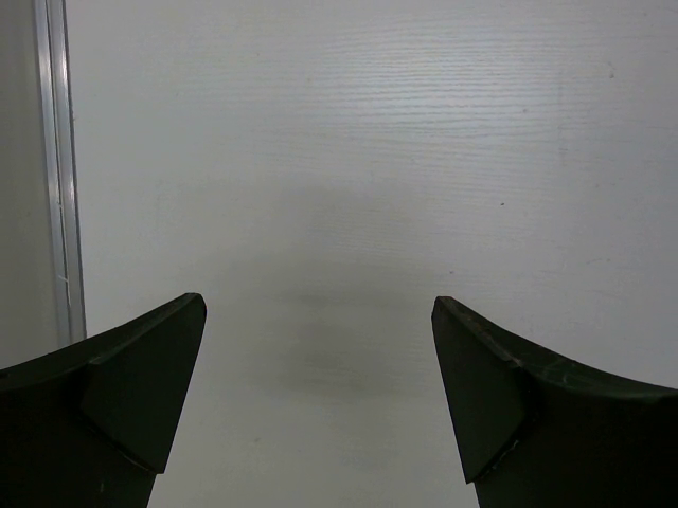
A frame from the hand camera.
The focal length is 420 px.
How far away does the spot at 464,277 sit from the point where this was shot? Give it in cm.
Somewhere near 31.1 centimeters.
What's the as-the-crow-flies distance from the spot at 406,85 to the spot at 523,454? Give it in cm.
About 26.7 centimeters apart.
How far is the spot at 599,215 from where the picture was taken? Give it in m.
Depth: 0.291 meters.
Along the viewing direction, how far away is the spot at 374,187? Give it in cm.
30.8 centimeters, roughly.
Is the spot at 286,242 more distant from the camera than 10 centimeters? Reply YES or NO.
YES
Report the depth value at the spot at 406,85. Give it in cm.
Looks like 29.2 centimeters.
